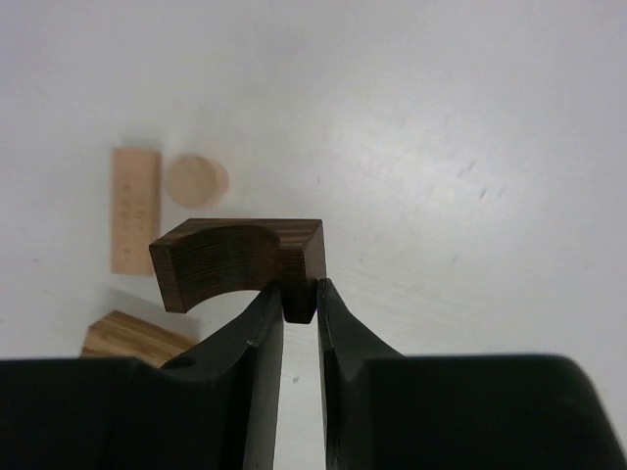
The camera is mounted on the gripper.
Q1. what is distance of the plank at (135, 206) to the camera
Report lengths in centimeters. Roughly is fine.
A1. 23

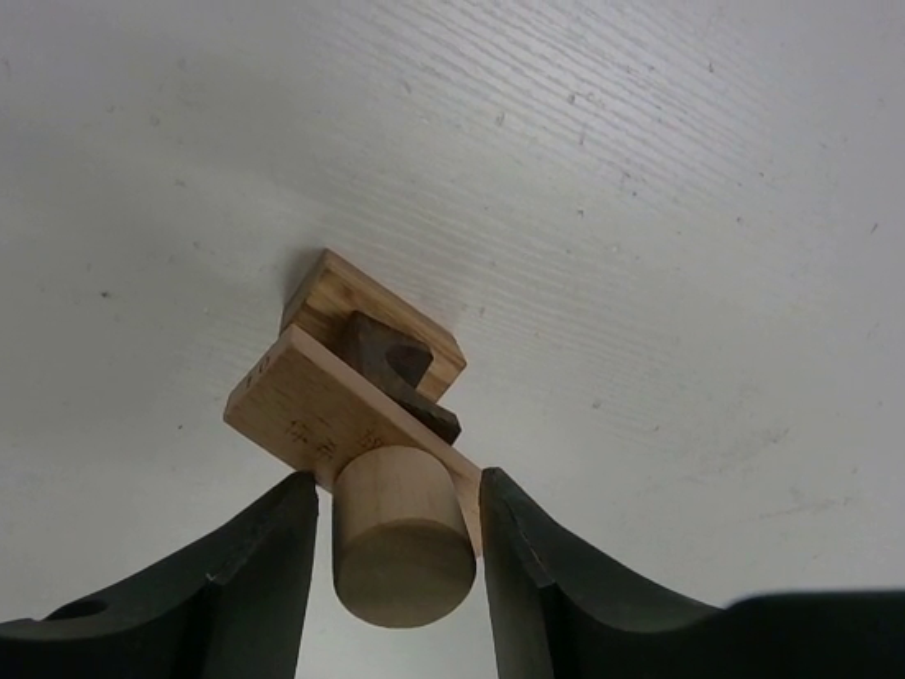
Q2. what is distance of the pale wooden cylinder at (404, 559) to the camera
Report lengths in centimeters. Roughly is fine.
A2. 13

